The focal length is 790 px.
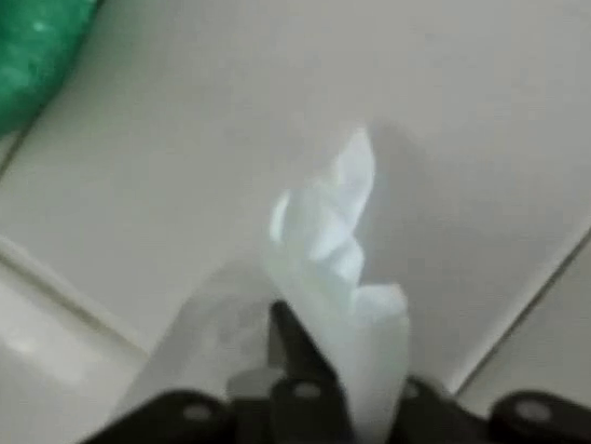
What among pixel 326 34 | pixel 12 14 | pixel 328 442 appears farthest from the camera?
pixel 326 34

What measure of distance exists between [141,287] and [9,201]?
0.121 feet

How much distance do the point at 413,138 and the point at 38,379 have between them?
102 mm

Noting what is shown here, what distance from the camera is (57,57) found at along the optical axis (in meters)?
0.15

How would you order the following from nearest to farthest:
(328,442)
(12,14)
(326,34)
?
(328,442)
(12,14)
(326,34)

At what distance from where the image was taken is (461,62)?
170 millimetres

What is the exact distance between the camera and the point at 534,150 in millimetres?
172

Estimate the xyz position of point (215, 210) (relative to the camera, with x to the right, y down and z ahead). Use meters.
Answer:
(-0.018, -0.003, 0.175)

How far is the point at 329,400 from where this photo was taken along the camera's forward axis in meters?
0.13

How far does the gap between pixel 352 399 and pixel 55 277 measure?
0.271 feet

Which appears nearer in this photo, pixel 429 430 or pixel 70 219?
pixel 429 430

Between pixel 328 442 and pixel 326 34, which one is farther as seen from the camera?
pixel 326 34

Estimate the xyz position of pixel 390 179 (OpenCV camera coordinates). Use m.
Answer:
(0.020, -0.009, 0.173)

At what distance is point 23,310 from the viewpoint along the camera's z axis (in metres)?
0.18

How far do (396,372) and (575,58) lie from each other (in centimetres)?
7.6

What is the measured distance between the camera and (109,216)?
6.94 inches

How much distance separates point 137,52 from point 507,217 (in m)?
0.09

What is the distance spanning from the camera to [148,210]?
0.576 feet

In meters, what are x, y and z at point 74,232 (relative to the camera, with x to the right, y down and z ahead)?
(-0.051, 0.002, 0.177)

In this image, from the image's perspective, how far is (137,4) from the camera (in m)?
0.17

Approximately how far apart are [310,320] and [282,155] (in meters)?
0.04

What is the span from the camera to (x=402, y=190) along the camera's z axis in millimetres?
174

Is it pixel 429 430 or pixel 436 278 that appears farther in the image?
pixel 436 278
